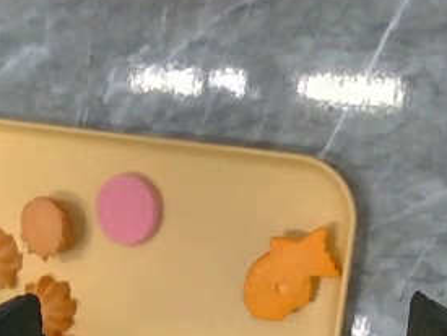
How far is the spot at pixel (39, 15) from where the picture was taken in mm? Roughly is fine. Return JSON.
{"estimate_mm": 437}
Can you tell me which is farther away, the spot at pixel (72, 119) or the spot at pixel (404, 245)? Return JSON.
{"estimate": "spot at pixel (72, 119)"}
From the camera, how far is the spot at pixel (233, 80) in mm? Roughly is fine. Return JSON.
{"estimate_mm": 377}
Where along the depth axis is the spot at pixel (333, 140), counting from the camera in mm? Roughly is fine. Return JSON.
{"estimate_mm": 351}
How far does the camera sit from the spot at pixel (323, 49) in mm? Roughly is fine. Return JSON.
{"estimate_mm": 354}
